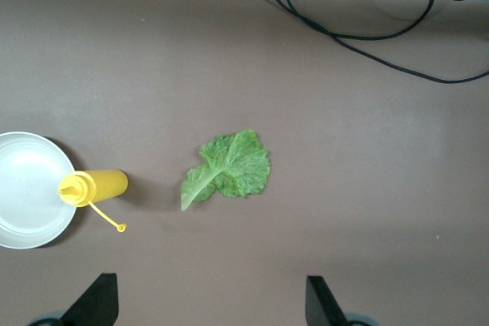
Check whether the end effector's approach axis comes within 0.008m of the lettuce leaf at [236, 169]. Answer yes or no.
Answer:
No.
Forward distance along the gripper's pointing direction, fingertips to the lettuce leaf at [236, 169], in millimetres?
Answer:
384mm along the approach axis.
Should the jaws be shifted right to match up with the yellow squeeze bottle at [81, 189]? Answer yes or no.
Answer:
No.
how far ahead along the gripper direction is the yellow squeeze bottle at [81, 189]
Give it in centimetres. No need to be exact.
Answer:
25cm forward.
